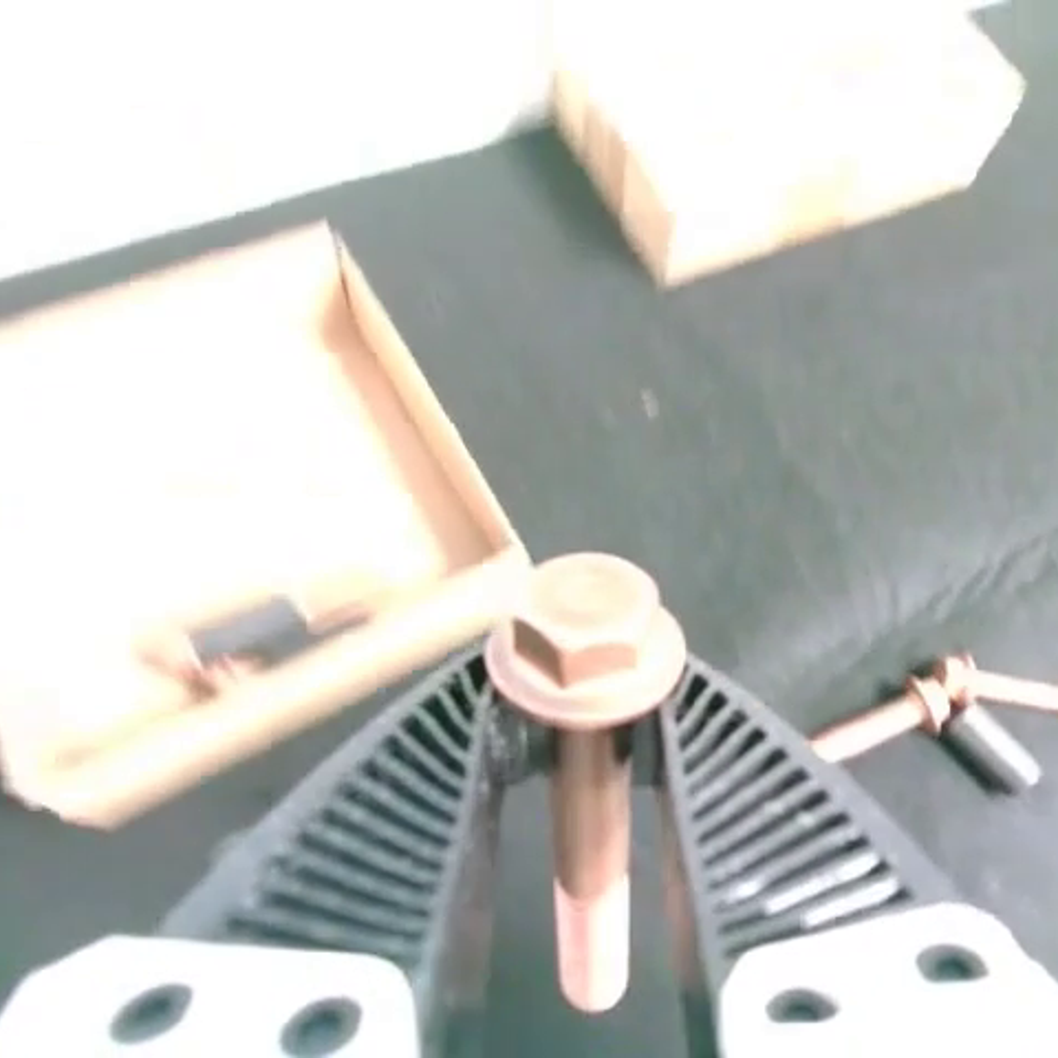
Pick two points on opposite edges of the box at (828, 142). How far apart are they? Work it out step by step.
Physical span ≈ 22.7 cm
Edge pixels: (567, 142), (997, 142)
Apparent span = 997 − 567 = 430 px
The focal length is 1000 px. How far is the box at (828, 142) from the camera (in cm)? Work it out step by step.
Distance from the camera = focal length × physical span ÷ apparent span = 1000 × 22.7 ÷ 430 = 52.8 cm
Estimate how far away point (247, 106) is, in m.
0.45
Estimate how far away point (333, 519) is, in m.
0.40
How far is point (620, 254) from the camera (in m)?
0.48
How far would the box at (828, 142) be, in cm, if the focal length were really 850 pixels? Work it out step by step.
Distance from the camera = focal length × physical span ÷ apparent span = 850 × 22.7 ÷ 430 = 44.9 cm
